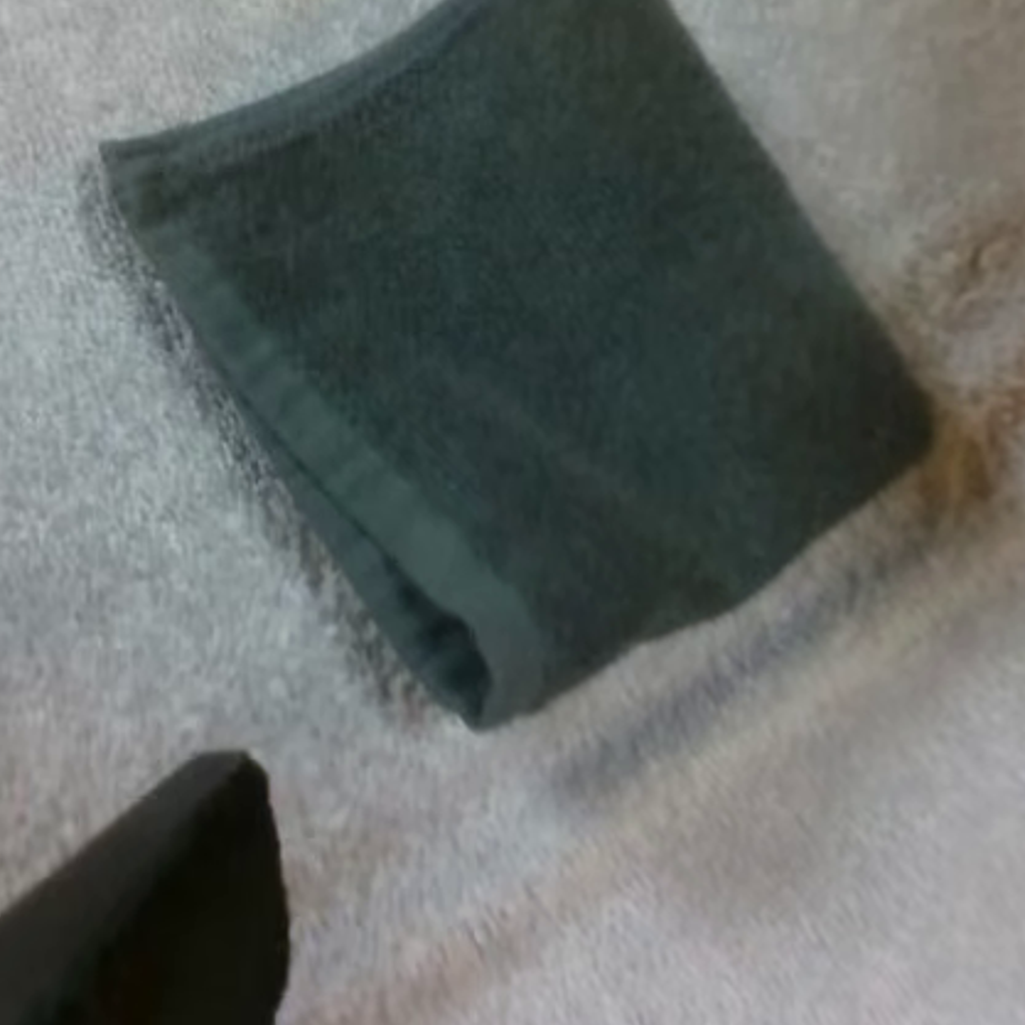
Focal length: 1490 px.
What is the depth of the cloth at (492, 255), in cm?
34.9
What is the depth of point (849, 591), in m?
0.361
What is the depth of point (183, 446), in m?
0.314
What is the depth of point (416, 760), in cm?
31.2
